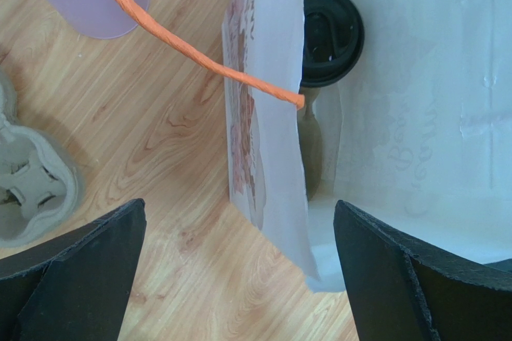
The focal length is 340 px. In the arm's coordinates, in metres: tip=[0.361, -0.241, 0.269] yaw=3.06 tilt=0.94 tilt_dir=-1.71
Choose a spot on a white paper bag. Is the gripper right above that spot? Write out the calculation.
White paper bag: pixel (435, 151)
Spot straight below the gripper: (222, 197)
Offset right in the picture ≈ 0.144 m
Offset up in the picture ≈ 0.038 m
Picture right, in the arm's axes = (cos(yaw), sin(yaw)) = (cos(3.06), sin(3.06)) = (-0.997, 0.082)
Picture up, in the arm's axes = (-sin(yaw), cos(yaw)) = (-0.082, -0.997)
Move = offset right × picture right + offset up × picture up = 0.144 × (-0.997, 0.082) + 0.038 × (-0.082, -0.997) = (-0.147, -0.026) m
Target = tip + move = (0.361, -0.241) + (-0.147, -0.026) = (0.214, -0.267) m
Length of the move = √((-0.147)² + (-0.026)²) = 0.149 m
Lined up (within 0.02 m)? 0.149 ≥ 0.02, so no
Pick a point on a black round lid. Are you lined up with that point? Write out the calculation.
Black round lid: pixel (333, 23)
Spot straight below the gripper: (222, 197)
Offset right in the picture ≈ 0.092 m
Offset up in the picture ≈ 0.157 m
Picture right, in the arm's axes = (cos(yaw), sin(yaw)) = (cos(3.06), sin(3.06)) = (-0.997, 0.082)
Picture up, in the arm's axes = (-sin(yaw), cos(yaw)) = (-0.082, -0.997)
Move = offset right × picture right + offset up × picture up = 0.092 × (-0.997, 0.082) + 0.157 × (-0.082, -0.997) = (-0.105, -0.149) m
Target = tip + move = (0.361, -0.241) + (-0.105, -0.149) = (0.256, -0.390) m
Length of the move = √((-0.105)² + (-0.149)²) = 0.182 m
Lined up (within 0.02 m)? 0.182 ≥ 0.02, so no
